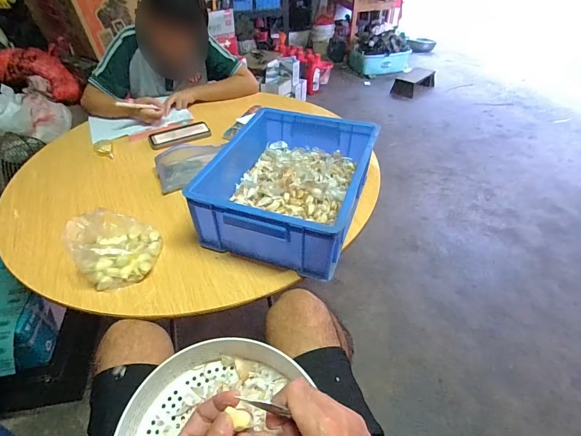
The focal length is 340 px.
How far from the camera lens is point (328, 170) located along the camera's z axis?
73.1 centimetres

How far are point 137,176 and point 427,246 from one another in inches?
44.24

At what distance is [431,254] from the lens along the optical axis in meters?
1.367

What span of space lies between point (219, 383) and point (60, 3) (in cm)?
159.8

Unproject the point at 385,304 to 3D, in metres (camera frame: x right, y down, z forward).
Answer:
(0.320, 0.297, 1.152)

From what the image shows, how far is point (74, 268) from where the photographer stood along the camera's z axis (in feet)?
1.911

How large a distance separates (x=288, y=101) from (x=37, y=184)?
775mm

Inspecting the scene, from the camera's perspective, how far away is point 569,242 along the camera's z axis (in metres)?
1.447

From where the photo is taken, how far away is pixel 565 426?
910mm

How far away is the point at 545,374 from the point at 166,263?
113.2 centimetres

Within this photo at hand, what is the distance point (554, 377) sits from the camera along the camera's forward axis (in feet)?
3.327

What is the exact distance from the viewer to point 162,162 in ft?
2.634

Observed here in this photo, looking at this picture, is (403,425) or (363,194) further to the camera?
(403,425)

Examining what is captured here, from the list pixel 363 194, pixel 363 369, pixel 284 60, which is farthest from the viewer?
pixel 284 60

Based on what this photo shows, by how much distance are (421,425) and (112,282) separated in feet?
2.743

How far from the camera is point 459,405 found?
3.027ft

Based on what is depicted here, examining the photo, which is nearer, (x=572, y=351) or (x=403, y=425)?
(x=403, y=425)

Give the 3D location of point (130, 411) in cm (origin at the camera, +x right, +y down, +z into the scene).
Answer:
(-18.0, 21.7, 35.3)

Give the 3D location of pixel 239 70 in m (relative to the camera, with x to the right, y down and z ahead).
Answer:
(-0.175, -0.491, 1.145)

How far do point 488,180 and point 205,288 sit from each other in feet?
5.874

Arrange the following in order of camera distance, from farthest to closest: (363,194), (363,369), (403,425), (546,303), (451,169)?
(451,169) → (546,303) → (363,369) → (403,425) → (363,194)

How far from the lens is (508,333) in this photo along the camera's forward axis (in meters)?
1.106

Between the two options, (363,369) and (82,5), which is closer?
(363,369)
